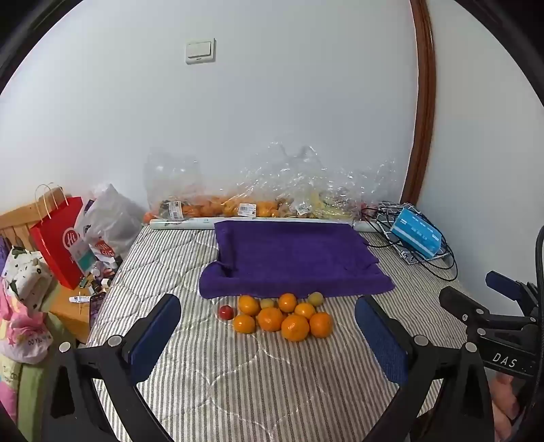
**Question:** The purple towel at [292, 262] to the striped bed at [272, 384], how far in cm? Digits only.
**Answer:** 26.7

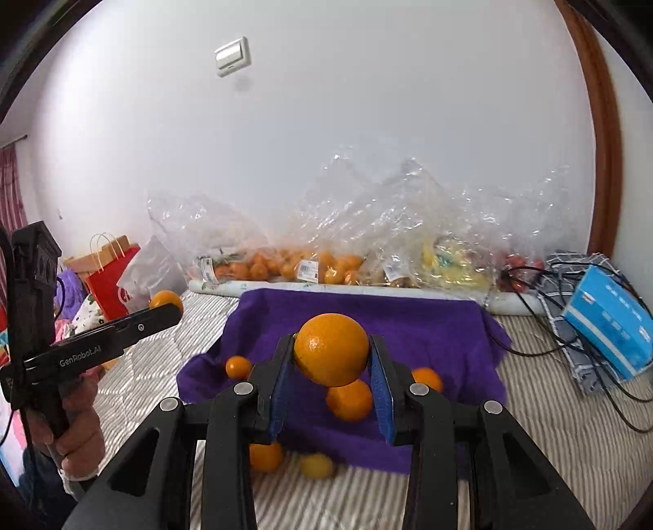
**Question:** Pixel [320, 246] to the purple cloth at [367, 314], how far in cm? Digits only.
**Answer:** 18.2

